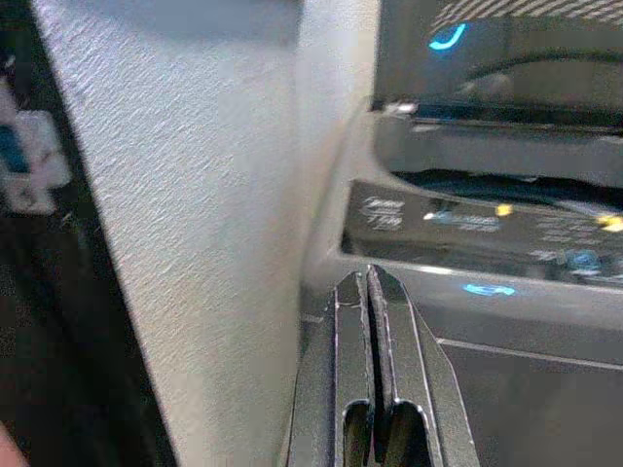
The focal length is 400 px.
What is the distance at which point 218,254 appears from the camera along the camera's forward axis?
0.456m

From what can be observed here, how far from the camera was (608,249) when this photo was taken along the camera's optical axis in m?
0.296

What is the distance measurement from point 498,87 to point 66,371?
658mm

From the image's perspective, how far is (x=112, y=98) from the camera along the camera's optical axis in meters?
0.263

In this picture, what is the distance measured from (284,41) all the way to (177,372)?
0.569 m

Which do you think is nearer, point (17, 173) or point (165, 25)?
point (17, 173)

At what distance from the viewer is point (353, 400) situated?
0.070 metres

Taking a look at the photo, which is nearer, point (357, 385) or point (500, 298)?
point (357, 385)

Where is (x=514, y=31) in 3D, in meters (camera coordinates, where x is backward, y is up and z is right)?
(-0.568, 0.292, 0.290)

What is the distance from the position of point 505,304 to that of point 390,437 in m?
0.238

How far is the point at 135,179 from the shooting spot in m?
0.296

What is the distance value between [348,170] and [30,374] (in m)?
0.324

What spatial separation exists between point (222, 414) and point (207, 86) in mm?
398

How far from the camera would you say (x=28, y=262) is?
0.810 feet

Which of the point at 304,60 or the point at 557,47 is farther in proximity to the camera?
the point at 304,60

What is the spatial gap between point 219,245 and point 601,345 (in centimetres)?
36.6

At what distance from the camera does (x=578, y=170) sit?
0.611 metres

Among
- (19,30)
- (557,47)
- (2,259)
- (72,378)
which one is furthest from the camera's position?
(557,47)

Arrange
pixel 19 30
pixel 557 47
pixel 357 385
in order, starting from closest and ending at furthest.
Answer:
pixel 357 385 < pixel 19 30 < pixel 557 47

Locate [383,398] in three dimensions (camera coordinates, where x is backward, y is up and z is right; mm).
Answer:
(-71, -30, 12)

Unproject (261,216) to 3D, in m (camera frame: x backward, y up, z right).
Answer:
(-0.599, 0.024, -0.080)

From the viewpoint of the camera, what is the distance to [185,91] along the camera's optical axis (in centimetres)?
35.7

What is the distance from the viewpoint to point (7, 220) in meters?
0.236
